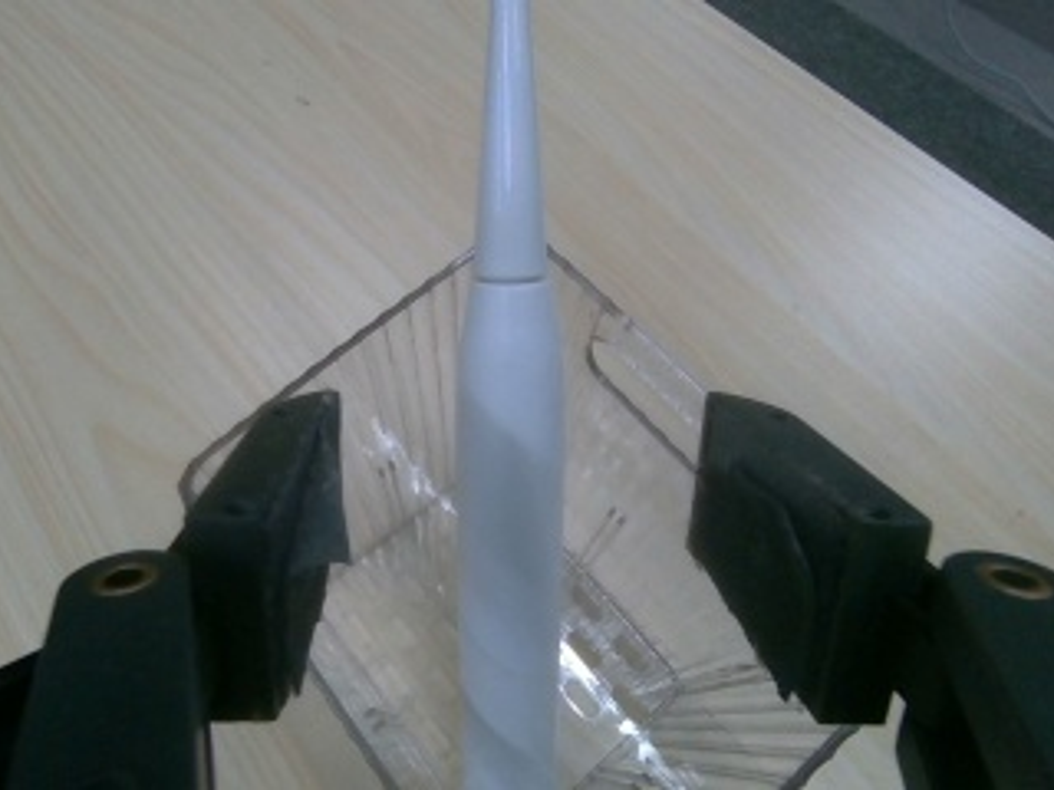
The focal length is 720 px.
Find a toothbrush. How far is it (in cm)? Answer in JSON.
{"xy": [508, 449], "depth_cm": 14.3}
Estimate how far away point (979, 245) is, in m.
0.299
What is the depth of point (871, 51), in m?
1.187
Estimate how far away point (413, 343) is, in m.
0.162
